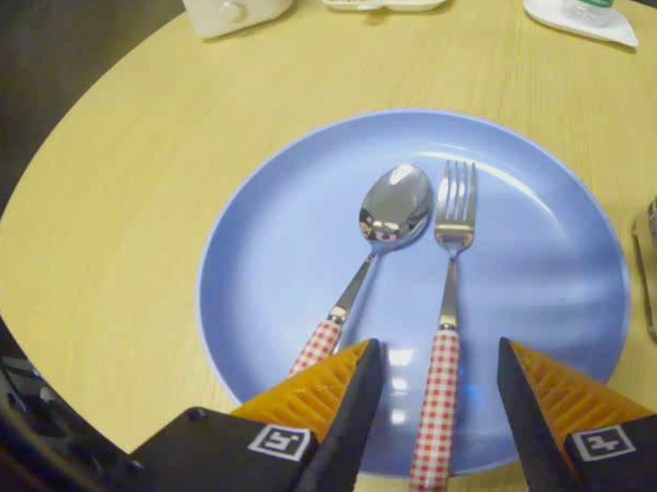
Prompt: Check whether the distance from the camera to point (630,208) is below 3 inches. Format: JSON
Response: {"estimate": false}

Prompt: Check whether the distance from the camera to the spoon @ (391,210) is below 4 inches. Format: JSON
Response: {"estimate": false}

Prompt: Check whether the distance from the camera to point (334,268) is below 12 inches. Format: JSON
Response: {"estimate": true}

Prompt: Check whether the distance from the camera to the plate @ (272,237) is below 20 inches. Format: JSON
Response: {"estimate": true}

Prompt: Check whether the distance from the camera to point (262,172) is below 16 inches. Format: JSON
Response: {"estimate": true}

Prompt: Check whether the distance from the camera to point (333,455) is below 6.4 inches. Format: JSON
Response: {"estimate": true}

